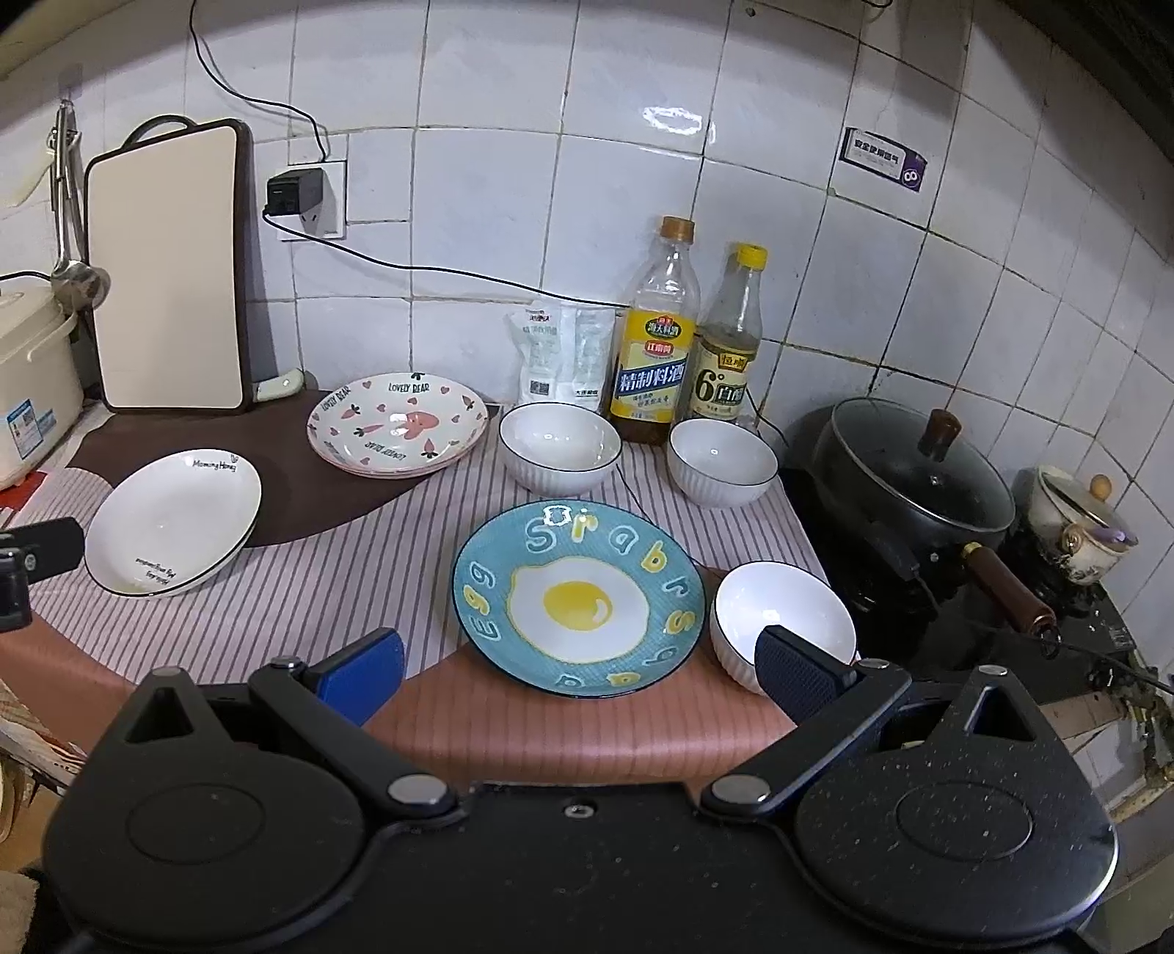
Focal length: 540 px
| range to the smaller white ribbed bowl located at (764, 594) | 43.0 cm |
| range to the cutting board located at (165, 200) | 42.9 cm |
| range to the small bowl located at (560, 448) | 56.9 cm |
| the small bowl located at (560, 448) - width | 11.7 cm |
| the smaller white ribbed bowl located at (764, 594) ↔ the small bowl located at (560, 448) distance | 26.0 cm |
